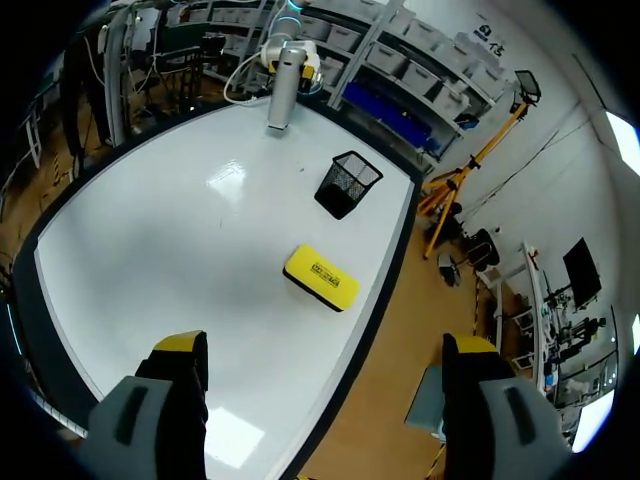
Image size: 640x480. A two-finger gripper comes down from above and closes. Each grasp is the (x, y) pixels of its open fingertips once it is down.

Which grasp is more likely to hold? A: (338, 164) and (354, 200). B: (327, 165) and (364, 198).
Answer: B

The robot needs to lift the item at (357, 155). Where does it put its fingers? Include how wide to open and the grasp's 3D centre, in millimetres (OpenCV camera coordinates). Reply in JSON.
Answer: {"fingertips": [[328, 165], [365, 198]], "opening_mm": 90, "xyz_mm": [38, -112, 361]}

